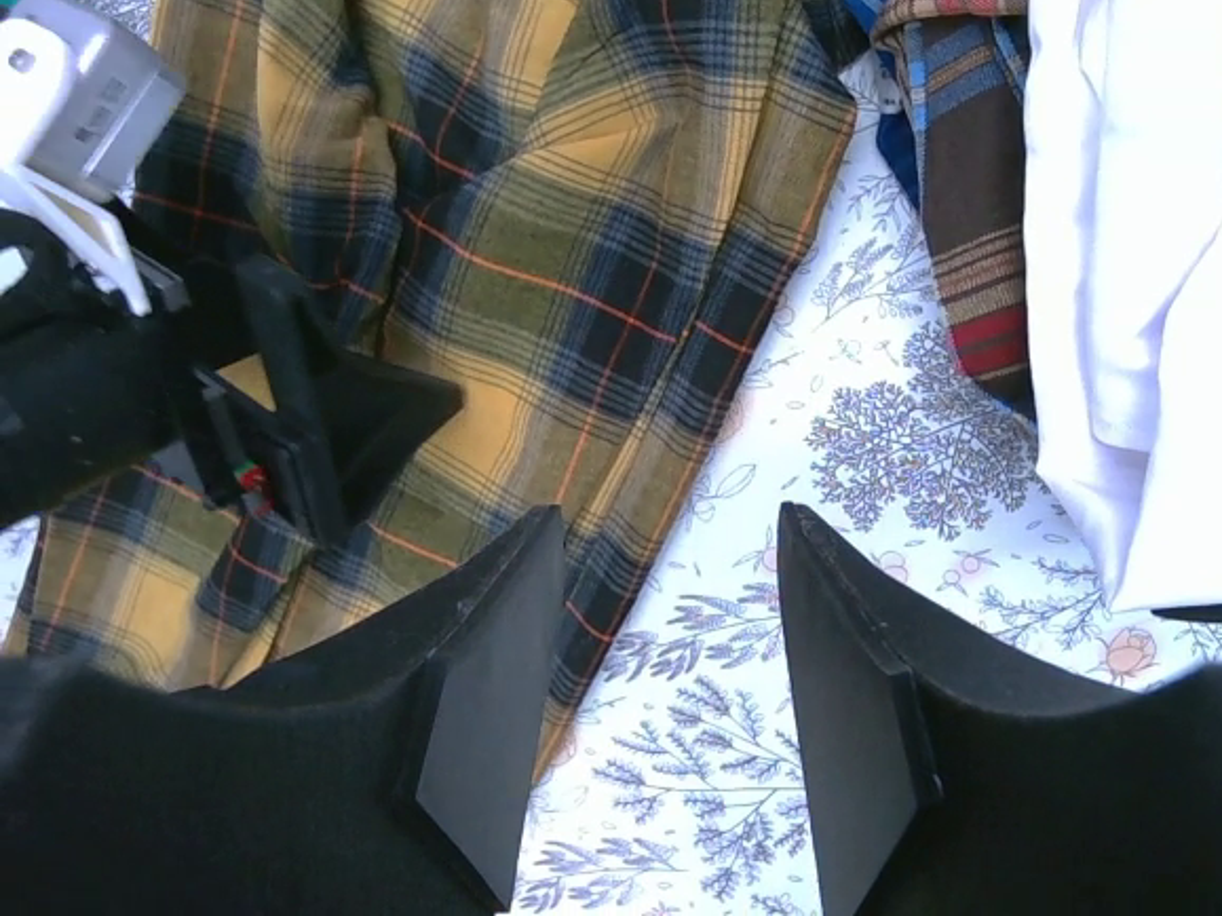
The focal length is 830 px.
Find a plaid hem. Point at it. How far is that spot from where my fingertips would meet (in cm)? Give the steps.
Where the fingertips would meet: pixel (668, 525), depth ≈ 14.9 cm
Plaid hem: pixel (636, 412), depth ≈ 34.3 cm
Forward = object depth − fingertip depth = 34.3 − 14.9 = 19.4 cm
Right of the fingertips ≈ -1.5 cm
Down from the fingertips ≈ -2.2 cm
Total distance = √(forward² + right² + down²) = √(19.4² + (-1.5)² + (-2.2)²) = 19.6 cm
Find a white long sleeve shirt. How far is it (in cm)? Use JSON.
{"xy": [1182, 220], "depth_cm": 18.3}
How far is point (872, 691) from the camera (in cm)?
7.8
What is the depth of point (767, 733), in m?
0.356
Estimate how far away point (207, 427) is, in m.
0.264
